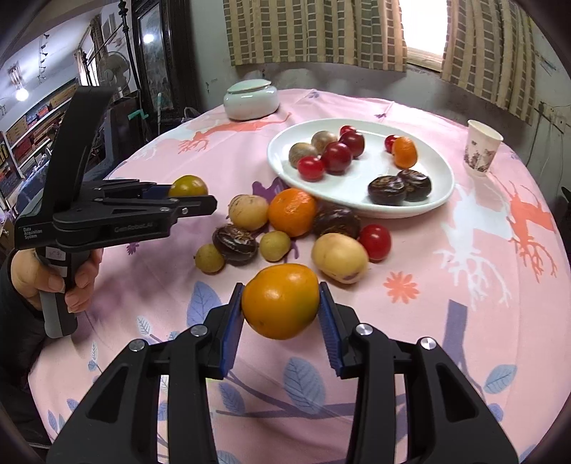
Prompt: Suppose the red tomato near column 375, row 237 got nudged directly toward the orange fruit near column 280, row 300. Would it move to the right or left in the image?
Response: Left.

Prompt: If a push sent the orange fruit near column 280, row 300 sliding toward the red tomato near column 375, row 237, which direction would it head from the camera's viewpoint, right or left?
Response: Right.

